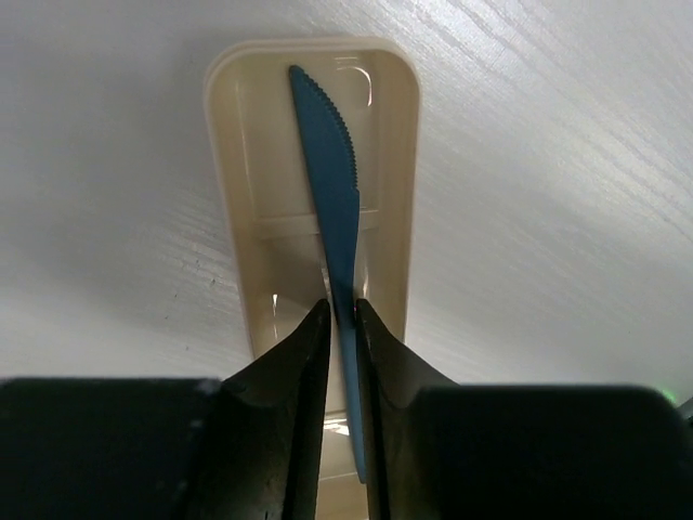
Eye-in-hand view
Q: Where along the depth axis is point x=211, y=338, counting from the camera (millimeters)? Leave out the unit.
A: 151
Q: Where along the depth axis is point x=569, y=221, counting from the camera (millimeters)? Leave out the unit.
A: 152
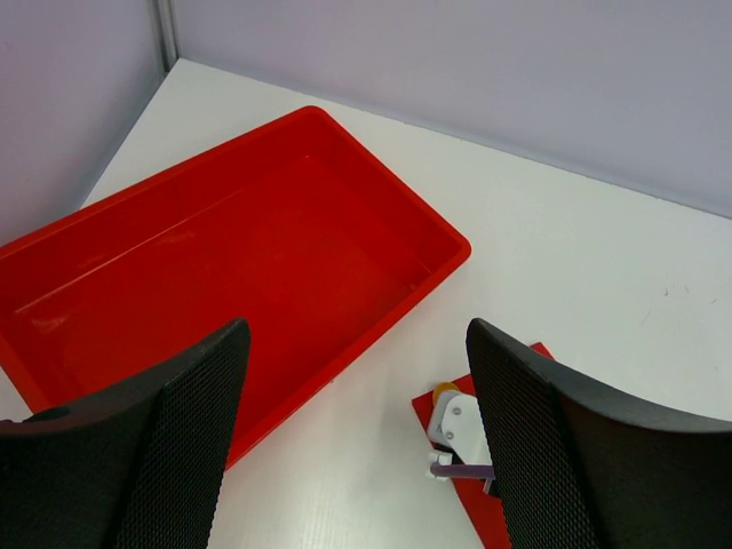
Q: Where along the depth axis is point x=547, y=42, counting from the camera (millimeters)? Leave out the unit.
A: 606
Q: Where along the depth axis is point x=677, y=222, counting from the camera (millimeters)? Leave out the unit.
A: 755
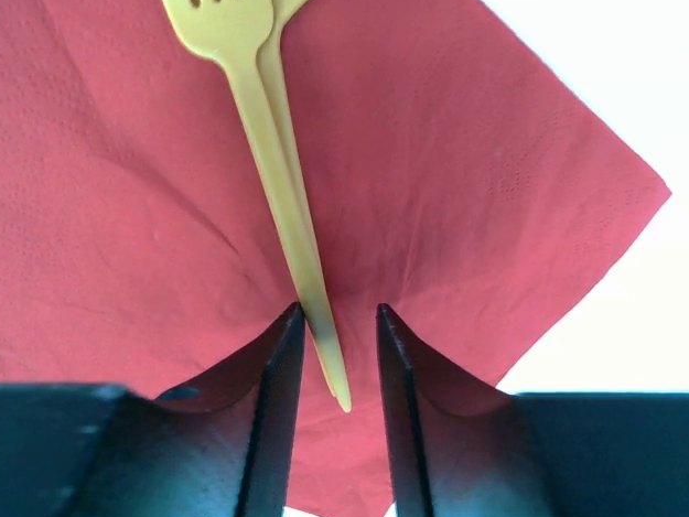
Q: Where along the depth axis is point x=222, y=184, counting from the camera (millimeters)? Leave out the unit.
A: 122
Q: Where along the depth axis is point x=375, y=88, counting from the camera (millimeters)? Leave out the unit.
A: 116
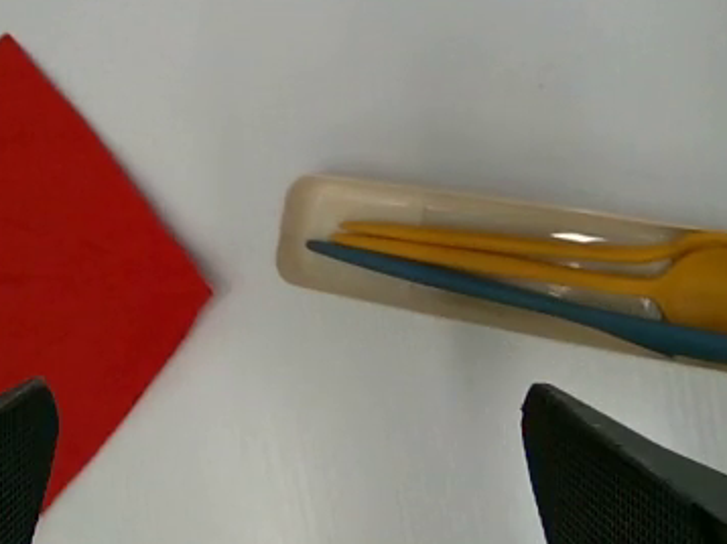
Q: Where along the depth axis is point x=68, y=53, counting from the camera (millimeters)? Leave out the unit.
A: 398
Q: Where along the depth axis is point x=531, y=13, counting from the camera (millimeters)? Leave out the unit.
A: 313
